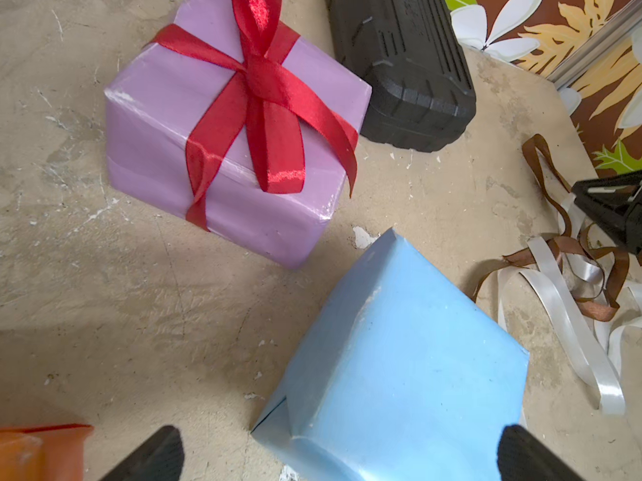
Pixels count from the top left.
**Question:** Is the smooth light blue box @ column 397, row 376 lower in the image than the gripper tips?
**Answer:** No

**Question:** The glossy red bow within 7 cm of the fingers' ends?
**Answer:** No

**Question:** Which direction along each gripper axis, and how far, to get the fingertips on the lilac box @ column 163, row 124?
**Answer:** 9.3 cm left, 7.1 cm up, 11.6 cm forward

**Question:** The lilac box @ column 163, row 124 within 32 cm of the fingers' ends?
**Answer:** Yes

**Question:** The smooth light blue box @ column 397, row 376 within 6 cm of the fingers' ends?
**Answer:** No

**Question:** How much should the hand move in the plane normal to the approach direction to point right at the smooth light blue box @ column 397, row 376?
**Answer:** 2.8 cm right, 4.5 cm down

